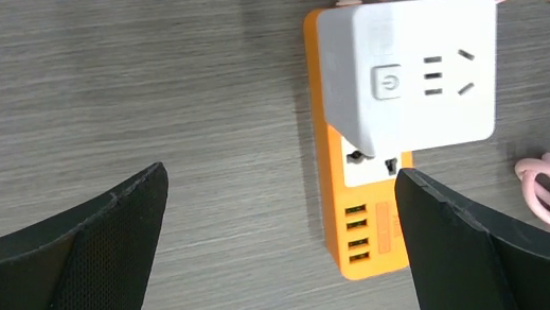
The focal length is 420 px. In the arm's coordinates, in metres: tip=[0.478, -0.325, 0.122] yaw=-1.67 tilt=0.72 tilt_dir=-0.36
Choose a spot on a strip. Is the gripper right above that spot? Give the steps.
Strip: at (362, 229)
Spot straight below the gripper: (249, 125)
Error right in the image ≈ 0.061 m
Error up in the image ≈ -0.058 m
Image right, in the arm's axes = (cos(yaw), sin(yaw)) = (cos(-1.67), sin(-1.67)) = (-0.099, -0.995)
Image up, in the arm's axes = (-sin(yaw), cos(yaw)) = (0.995, -0.099)
Move = error right × image right + error up × image up = 0.061 × (-0.099, -0.995) + (-0.058) × (0.995, -0.099) = (-0.064, -0.055) m
Target = tip + move = (0.478, -0.325) + (-0.064, -0.055) = (0.414, -0.380) m
Length of the move = √((-0.064)² + (-0.055)²) = 0.084 m
Lined up (within 0.02 m)? 0.084 ≥ 0.02, so no
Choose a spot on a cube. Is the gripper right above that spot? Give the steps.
Cube: at (410, 75)
Spot straight below the gripper: (249, 125)
Error right in the image ≈ 0.051 m
Error up in the image ≈ 0.034 m
Image right, in the arm's axes = (cos(yaw), sin(yaw)) = (cos(-1.67), sin(-1.67)) = (-0.099, -0.995)
Image up, in the arm's axes = (-sin(yaw), cos(yaw)) = (0.995, -0.099)
Move = error right × image right + error up × image up = 0.051 × (-0.099, -0.995) + 0.034 × (0.995, -0.099) = (0.029, -0.054) m
Target = tip + move = (0.478, -0.325) + (0.029, -0.054) = (0.507, -0.379) m
Length of the move = √(0.029² + (-0.054)²) = 0.061 m
Lined up (within 0.02 m)? 0.061 ≥ 0.02, so no
